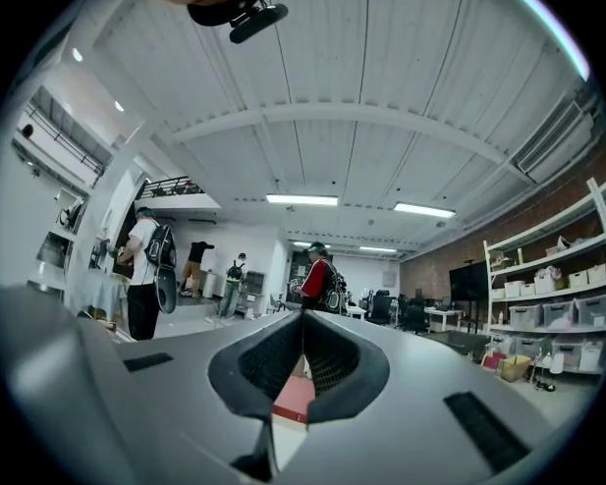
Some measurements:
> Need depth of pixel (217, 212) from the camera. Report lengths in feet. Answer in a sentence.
The distance from the camera to pixel (217, 212) is 13.7 ft.
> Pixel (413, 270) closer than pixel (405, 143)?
No
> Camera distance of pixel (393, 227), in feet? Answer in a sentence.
The estimated depth of pixel (393, 227) from the camera is 11.8 ft.
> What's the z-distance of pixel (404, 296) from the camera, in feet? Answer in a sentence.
Seen from the camera, pixel (404, 296) lies at a depth of 13.0 ft.
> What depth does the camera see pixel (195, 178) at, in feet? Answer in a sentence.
In camera coordinates, pixel (195, 178) has a depth of 7.5 ft.
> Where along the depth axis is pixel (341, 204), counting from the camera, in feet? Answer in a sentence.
The photo places pixel (341, 204) at a depth of 9.9 ft.
